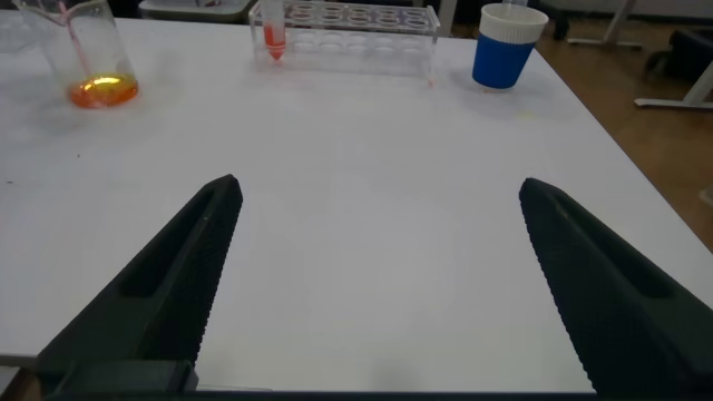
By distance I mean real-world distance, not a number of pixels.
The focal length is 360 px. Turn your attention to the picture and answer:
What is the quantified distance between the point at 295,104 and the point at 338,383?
1.067ft

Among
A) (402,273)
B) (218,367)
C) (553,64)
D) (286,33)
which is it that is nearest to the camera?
(218,367)

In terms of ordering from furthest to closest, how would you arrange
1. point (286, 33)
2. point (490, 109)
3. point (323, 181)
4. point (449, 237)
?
point (286, 33)
point (490, 109)
point (323, 181)
point (449, 237)

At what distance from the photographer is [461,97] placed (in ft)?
1.535

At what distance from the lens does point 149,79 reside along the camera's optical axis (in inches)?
18.37

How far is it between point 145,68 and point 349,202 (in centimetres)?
37.2

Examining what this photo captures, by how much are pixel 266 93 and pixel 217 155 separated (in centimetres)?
13.5

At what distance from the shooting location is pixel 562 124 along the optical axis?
1.420ft

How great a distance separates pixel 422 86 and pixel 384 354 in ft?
1.214

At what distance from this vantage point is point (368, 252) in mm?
283

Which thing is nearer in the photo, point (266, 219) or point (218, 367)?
point (218, 367)

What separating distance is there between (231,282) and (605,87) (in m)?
2.626

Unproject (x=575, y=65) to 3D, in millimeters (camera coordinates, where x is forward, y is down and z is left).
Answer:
(2393, -930, -1482)

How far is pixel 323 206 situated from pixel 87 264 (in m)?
0.182

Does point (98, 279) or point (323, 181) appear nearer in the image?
point (98, 279)

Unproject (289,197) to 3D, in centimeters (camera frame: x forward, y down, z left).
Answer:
(32.3, -0.6, 5.7)

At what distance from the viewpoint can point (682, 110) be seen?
2.013 m

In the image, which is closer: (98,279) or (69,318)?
(69,318)

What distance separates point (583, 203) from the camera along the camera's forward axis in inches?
13.18

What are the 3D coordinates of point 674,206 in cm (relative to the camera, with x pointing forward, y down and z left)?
(143.0, 0.9, -128.3)

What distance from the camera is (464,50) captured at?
1.909ft

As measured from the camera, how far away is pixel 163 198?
1.029ft

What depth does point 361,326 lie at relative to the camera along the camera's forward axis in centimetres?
24.0
